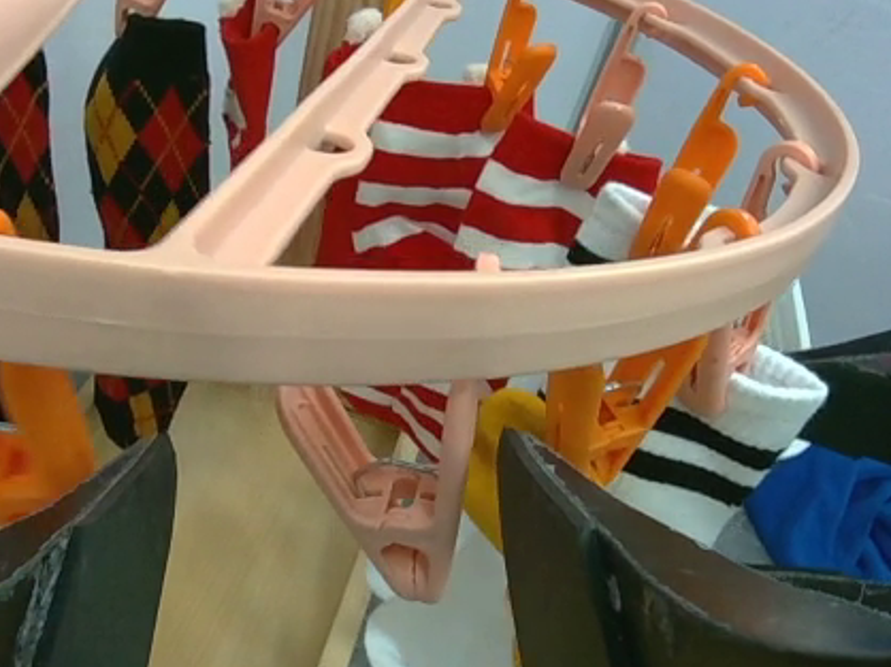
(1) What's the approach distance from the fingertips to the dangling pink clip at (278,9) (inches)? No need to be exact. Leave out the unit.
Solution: 12
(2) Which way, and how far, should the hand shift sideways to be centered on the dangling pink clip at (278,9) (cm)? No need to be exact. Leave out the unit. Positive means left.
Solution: 3
